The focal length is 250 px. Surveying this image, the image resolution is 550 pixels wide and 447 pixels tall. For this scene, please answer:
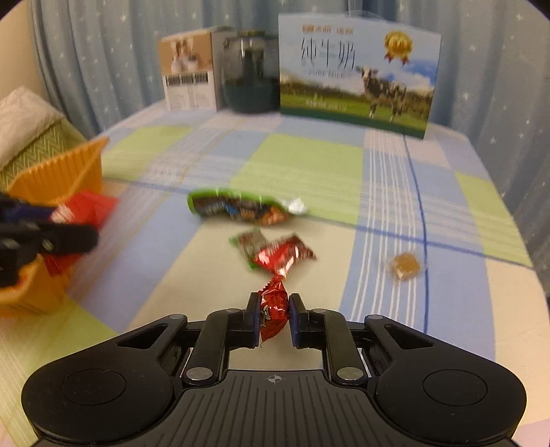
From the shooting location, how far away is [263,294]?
146mm

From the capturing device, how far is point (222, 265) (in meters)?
0.218

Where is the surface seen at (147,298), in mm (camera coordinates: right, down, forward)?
(-108, 51, 196)

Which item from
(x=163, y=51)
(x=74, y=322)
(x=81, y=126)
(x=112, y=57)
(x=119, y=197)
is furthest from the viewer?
(x=81, y=126)

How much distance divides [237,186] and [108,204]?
17.2cm

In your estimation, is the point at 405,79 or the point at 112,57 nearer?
the point at 405,79

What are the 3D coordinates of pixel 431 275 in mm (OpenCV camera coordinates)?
(141, 33, 199)

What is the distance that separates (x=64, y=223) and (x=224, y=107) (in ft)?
1.573

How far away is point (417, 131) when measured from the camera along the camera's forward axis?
1.248 ft

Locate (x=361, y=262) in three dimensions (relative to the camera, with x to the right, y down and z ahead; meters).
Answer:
(0.076, 0.021, 0.215)

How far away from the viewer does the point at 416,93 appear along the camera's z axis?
33.5 cm

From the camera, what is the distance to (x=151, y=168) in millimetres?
339

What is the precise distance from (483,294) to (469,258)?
0.043 meters

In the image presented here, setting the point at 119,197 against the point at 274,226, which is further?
the point at 119,197

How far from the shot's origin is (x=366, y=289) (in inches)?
7.75

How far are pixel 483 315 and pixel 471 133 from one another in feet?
1.832

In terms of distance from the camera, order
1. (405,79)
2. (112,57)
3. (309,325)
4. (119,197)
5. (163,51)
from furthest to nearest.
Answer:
(112,57), (163,51), (405,79), (119,197), (309,325)

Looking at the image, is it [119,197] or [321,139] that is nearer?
[119,197]

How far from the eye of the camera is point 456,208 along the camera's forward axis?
257mm

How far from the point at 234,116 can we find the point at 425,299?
0.450m

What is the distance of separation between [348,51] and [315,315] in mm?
421

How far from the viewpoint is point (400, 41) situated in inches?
11.11

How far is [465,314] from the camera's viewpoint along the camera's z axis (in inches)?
6.64
